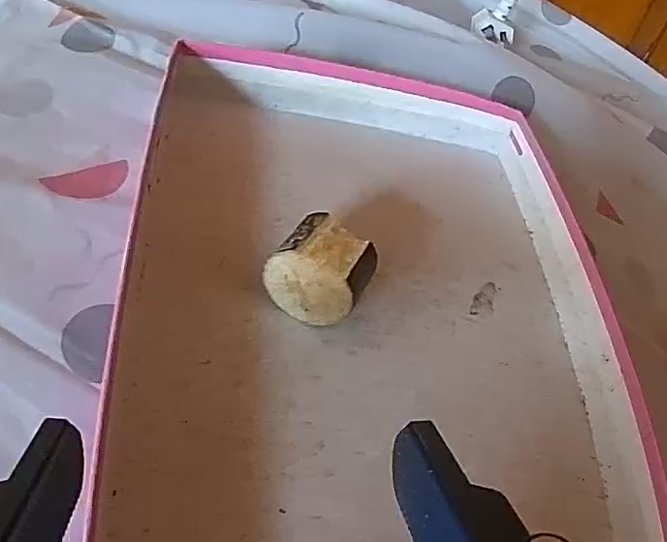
Operator: In three-dimensional space, how far apart are the pink-edged box at pixel (612,345) and the spot at pixel (199,383)?
Robot: 159 mm.
Operator: From this vantage point, how far off is the spot at pixel (527,353)?
Robot: 235 mm.
Operator: Report the depth value at the spot at pixel (296,490).
Robot: 171 mm.
Operator: So how far away from us is the spot at pixel (256,531) in this picture?
Robot: 159 mm.
Operator: Could you tell me how far apart the spot at pixel (361,378) and the spot at pixel (296,490) really are?
Robot: 48 mm.
